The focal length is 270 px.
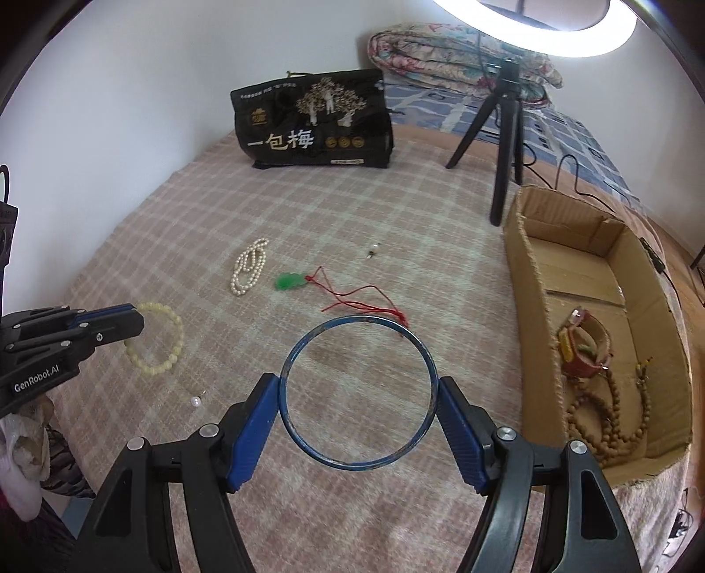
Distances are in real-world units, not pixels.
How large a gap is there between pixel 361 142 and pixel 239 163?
238 millimetres

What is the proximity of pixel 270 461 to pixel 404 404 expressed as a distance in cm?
10.0

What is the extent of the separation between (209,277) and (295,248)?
0.319 ft

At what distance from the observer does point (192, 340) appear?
0.705 feet

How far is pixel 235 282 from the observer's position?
245mm

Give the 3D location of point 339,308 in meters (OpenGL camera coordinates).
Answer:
(-0.012, -0.002, -0.219)

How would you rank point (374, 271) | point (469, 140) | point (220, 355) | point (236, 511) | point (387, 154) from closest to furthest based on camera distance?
point (236, 511) → point (220, 355) → point (374, 271) → point (469, 140) → point (387, 154)

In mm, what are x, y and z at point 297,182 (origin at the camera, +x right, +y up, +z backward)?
(-78, 169, -339)

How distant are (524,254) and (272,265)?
223mm

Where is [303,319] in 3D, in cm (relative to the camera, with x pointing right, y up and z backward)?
(-4.1, -1.0, -21.6)

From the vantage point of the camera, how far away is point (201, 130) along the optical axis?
441 mm

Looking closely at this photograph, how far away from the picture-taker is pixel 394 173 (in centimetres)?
33.7

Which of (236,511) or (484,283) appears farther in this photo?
(484,283)

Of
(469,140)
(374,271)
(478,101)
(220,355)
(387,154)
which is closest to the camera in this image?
(220,355)

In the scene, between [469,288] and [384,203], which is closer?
[469,288]

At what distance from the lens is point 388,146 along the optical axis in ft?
1.077

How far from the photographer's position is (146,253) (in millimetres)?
295

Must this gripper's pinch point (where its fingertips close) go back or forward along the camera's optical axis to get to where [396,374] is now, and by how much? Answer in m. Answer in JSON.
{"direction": "forward", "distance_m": 0.056}

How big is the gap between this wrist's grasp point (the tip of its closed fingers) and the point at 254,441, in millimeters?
63

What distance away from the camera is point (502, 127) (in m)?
0.220

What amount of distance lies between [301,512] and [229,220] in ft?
1.052

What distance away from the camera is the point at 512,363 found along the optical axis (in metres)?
0.178

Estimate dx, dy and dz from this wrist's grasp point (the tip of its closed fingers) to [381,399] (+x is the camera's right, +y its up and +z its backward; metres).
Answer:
(0.017, -0.026, -0.047)

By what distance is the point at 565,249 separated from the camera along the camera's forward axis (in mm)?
234

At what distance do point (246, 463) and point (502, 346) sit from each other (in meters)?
0.191

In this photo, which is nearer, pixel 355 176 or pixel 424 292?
pixel 424 292

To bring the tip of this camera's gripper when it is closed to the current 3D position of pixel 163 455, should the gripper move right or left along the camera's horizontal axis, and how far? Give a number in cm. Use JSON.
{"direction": "left", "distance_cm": 5.9}
